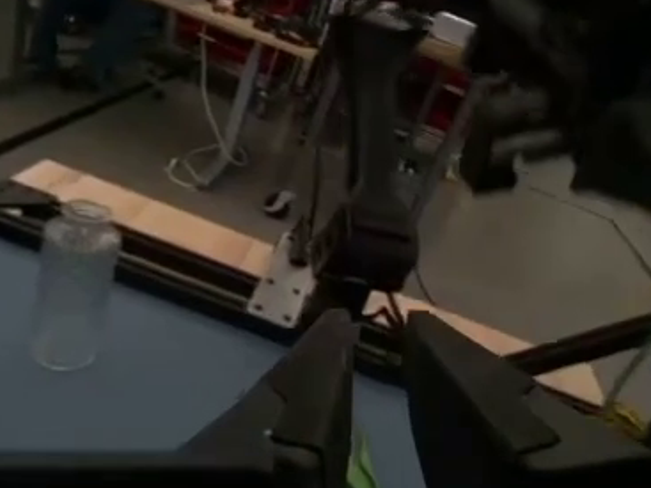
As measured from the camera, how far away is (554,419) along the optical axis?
0.064 metres

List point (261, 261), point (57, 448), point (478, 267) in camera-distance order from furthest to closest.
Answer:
1. point (478, 267)
2. point (261, 261)
3. point (57, 448)

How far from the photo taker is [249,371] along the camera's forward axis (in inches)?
20.74

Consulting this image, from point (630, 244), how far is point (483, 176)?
441.6 cm

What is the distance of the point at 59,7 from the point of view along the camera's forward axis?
3045 millimetres

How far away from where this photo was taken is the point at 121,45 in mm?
3243

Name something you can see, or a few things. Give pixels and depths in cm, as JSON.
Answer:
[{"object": "thin green stem", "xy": [362, 483], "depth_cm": 44.8}]

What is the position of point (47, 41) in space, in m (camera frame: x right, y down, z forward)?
(-1.526, -1.108, 3.141)

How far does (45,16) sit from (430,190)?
2.254m

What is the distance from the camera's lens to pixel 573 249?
3717 mm

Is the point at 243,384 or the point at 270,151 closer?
the point at 243,384

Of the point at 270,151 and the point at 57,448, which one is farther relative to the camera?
the point at 270,151

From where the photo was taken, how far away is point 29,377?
442 mm

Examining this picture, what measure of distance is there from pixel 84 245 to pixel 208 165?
2.608 metres

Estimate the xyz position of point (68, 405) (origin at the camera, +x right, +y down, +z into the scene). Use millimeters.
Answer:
(-193, 121, 431)

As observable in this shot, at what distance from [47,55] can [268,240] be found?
70.07 inches

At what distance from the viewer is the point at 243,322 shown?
22.61 inches

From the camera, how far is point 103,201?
0.695 metres
